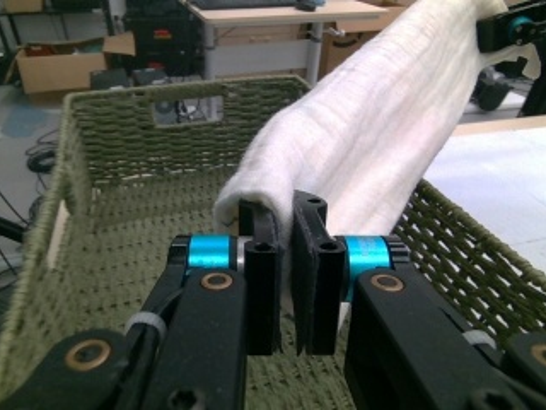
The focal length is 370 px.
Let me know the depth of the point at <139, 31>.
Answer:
Estimated at 246.7 centimetres.
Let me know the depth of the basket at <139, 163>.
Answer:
Estimated at 43.7 centimetres.
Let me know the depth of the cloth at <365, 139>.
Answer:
Estimated at 18.0 centimetres.
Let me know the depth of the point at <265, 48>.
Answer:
Estimated at 194.1 centimetres.
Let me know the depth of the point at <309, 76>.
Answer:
Estimated at 208.0 centimetres.
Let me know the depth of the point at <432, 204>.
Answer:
Estimated at 25.7 centimetres.
